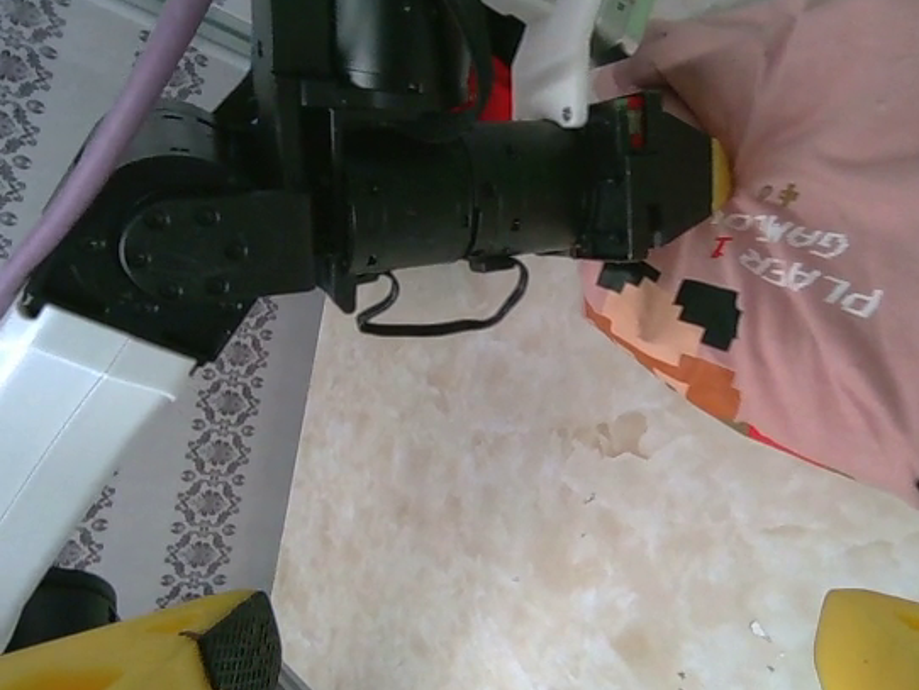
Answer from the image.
1. How far sideways must you move the gripper to be aligned with the pink t-shirt at pixel (887,263), in m?
right: 0.131 m
2. In the approach direction, what's the distance between the fingertips and the pink t-shirt at pixel (887,263), in m?
approximately 0.176 m
